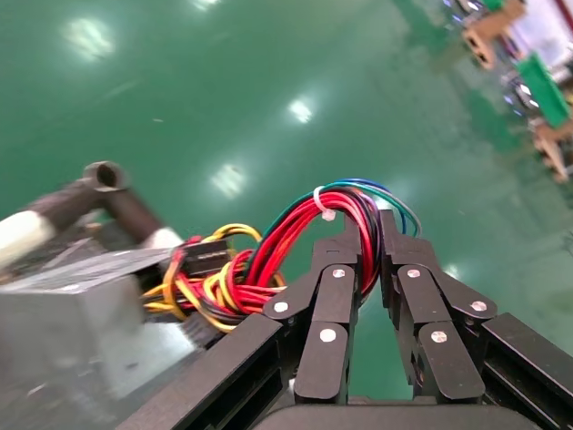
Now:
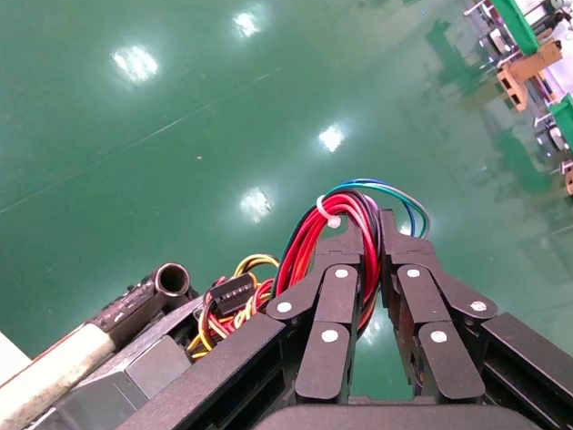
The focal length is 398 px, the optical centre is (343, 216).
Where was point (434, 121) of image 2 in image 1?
[400, 81]
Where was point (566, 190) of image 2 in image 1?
[534, 147]
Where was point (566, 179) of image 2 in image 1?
[534, 135]
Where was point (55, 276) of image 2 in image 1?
hidden
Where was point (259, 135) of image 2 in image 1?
[221, 97]
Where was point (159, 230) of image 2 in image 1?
hidden
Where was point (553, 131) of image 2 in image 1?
[520, 89]
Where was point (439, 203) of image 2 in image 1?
[409, 162]
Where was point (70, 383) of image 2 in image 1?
[6, 261]
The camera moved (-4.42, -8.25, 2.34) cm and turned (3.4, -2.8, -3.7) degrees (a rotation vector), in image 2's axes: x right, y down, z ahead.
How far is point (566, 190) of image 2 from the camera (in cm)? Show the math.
Same point in image 1: (534, 147)
Lens distortion: small
Without the rotation = (534, 147) rotated by (-3.4, 2.8, 3.7) degrees = (560, 183)
Disparity in y = 183 − 190 = -7 px, too small to triangulate
Depth ≈ 449.6 cm
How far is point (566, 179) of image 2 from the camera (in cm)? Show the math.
Same point in image 1: (534, 135)
Lens distortion: small
Without the rotation = (534, 135) rotated by (-3.4, 2.8, 3.7) degrees = (561, 171)
Disparity in y = 171 − 179 = -8 px, too small to triangulate
Depth ≈ 462.5 cm
